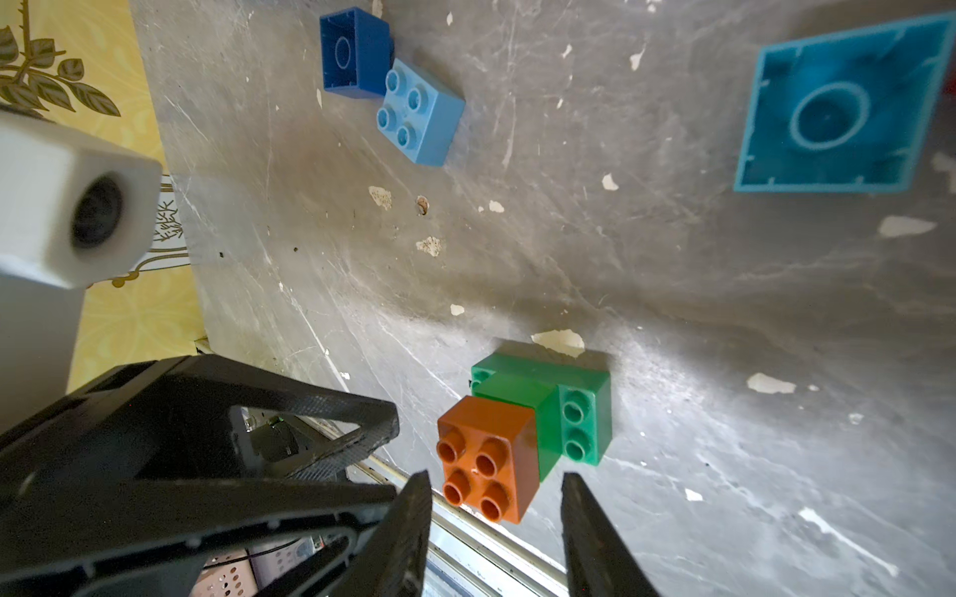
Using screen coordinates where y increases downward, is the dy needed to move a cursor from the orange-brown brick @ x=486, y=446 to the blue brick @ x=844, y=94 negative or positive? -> Negative
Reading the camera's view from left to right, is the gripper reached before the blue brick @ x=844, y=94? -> Yes
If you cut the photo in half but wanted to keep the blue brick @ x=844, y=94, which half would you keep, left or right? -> Right
